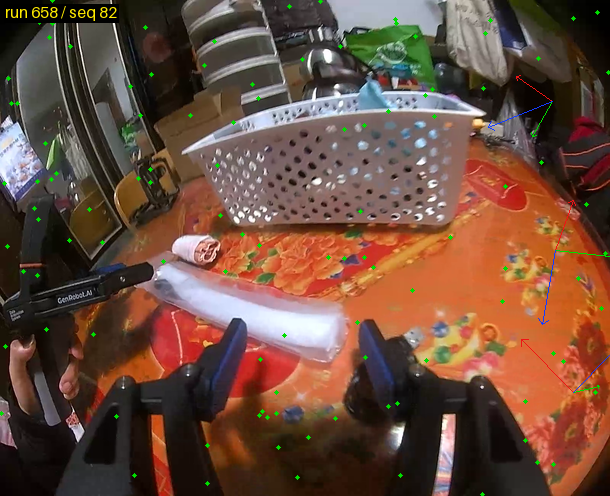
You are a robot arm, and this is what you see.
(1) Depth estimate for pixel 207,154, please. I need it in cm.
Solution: 20.9cm
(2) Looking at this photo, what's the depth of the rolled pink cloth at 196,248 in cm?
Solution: 24.4cm
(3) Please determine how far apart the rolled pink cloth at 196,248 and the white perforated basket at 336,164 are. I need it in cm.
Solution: 17.2cm
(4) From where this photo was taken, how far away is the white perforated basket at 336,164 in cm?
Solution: 18.4cm
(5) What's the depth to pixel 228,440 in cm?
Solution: 11.9cm
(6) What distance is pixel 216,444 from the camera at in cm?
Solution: 11.7cm
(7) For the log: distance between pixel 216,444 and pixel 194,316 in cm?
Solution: 12.6cm
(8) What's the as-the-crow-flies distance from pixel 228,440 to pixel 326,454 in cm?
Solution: 6.7cm
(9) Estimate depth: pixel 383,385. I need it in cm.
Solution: 6.9cm
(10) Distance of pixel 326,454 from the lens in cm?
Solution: 10.3cm
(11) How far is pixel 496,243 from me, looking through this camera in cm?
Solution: 17.8cm
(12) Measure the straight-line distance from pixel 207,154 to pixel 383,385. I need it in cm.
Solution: 24.2cm
